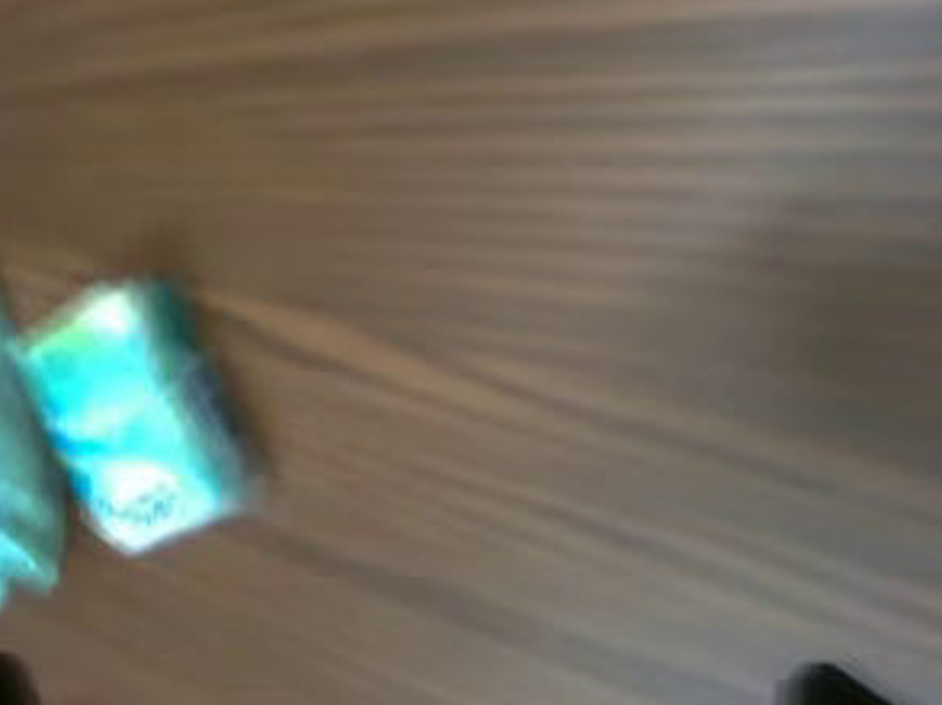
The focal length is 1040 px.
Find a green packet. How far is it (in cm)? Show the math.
Position in the image: (123, 382)
Edge pixels: (83, 292), (187, 534)
Span in the image = sqrt((187 - 83)**2 + (534 - 292)**2) = 263 px
Physical span ~ 8.2 cm
Depth = focal length * physical span / span in the image = 1040 * 8.2 / 263 = 32.4 cm
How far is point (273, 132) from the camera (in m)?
0.308
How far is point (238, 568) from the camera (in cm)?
34.6
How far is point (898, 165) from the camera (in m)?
0.230
